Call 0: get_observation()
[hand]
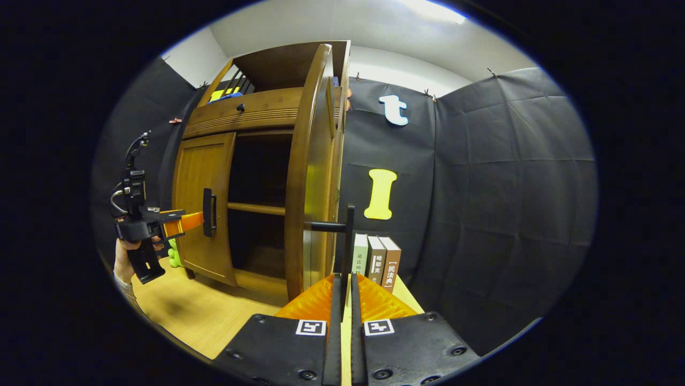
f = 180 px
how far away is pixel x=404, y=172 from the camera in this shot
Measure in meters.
1.020 metres
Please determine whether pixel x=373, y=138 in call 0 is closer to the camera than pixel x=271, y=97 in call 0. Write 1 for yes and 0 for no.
0
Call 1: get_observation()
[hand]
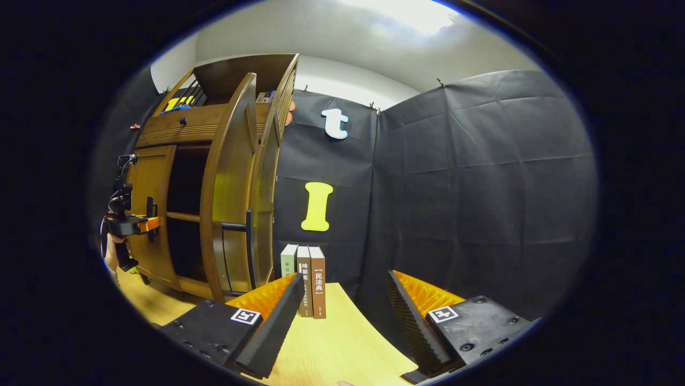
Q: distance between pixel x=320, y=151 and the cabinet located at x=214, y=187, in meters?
1.001 metres
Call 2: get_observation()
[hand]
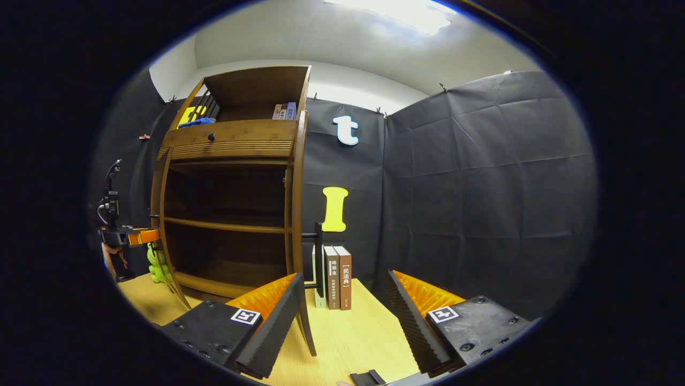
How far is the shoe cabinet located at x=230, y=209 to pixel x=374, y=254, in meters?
1.010 metres
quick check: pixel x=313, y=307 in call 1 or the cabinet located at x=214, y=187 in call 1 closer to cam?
the cabinet located at x=214, y=187 in call 1
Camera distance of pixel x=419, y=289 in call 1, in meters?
0.097 metres
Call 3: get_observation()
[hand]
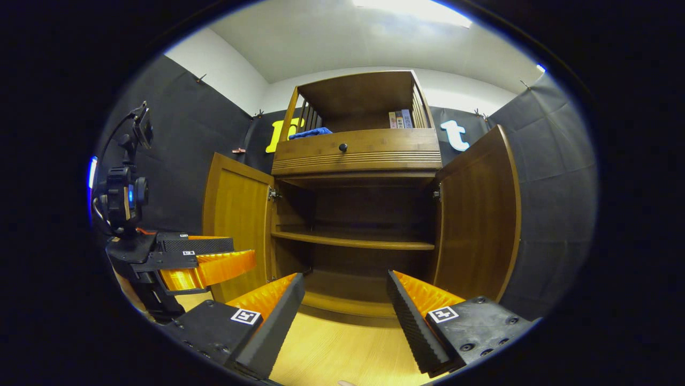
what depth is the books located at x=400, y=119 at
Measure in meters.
0.742 metres
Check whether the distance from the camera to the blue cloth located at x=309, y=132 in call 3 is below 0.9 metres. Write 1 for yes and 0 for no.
1
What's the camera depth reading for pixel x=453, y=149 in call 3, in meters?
0.955 metres
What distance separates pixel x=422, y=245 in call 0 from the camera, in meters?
1.028 metres
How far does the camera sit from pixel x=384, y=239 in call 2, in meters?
1.169 metres
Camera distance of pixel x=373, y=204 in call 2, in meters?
1.223 metres
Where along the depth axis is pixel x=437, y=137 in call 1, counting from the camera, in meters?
0.755 metres
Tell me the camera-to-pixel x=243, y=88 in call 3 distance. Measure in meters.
1.326 metres
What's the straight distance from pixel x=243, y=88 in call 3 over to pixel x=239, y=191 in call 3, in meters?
1.867 metres
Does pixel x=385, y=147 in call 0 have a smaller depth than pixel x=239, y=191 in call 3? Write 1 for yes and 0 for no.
0
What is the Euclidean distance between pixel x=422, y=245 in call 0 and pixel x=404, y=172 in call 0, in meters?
0.565 metres
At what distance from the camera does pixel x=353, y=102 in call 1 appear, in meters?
1.233 metres
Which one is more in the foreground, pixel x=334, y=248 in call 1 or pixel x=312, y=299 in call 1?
pixel x=312, y=299 in call 1
